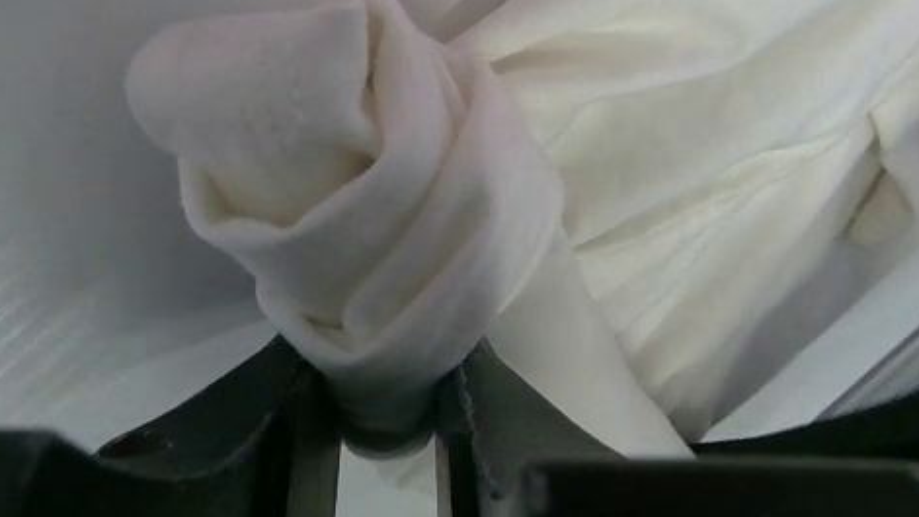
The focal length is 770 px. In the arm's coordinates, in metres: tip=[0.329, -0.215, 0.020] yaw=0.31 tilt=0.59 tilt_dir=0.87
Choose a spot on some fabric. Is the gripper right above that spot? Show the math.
Fabric: at (750, 71)
Going straight down, the gripper lands at: (370, 279)
Offset right in the picture ≈ 0.089 m
Offset up in the picture ≈ 0.031 m
Picture right, in the arm's axes = (cos(yaw), sin(yaw)) = (cos(0.31), sin(0.31)) = (0.952, 0.305)
Picture up, in the arm's axes = (-sin(yaw), cos(yaw)) = (-0.305, 0.952)
Move = offset right · picture right + offset up · picture up = 0.089 · (0.952, 0.305) + 0.031 · (-0.305, 0.952) = (0.075, 0.057) m
Goal = tip + move = (0.329, -0.215) + (0.075, 0.057) = (0.404, -0.158) m
Distance to move = √(0.075² + 0.057²) = 0.094 m
Lined up (within 0.02 m)? 0.094 ≥ 0.02, so no
